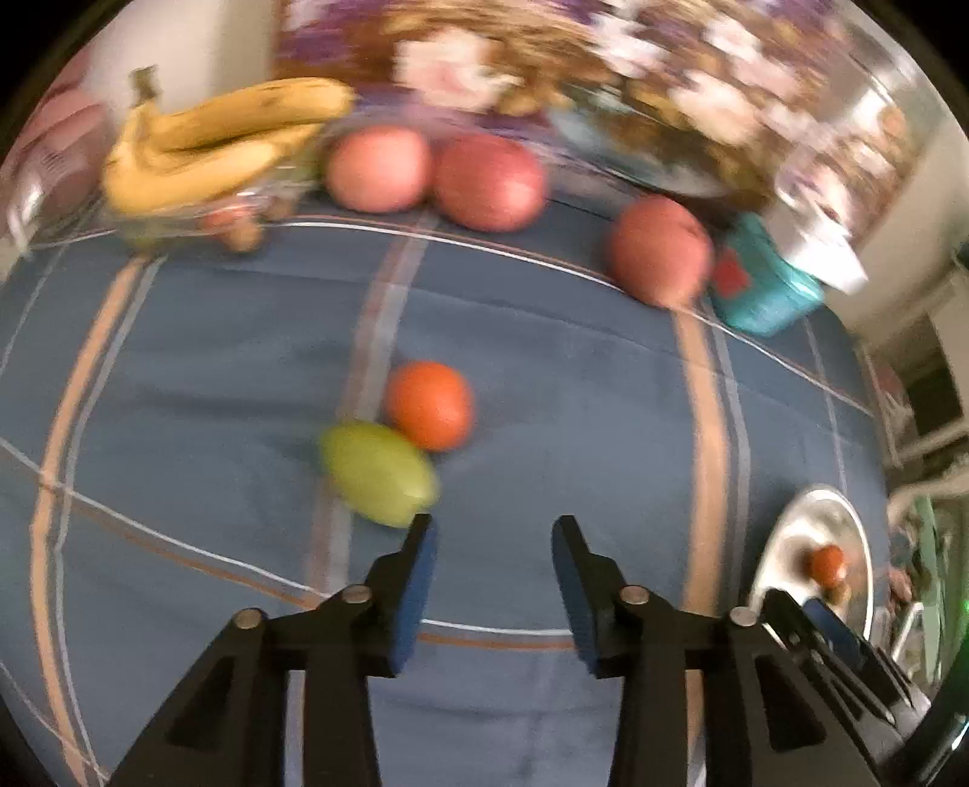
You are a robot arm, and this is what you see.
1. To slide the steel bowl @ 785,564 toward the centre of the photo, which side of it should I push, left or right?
Right.
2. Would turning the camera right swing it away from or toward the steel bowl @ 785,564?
Toward.
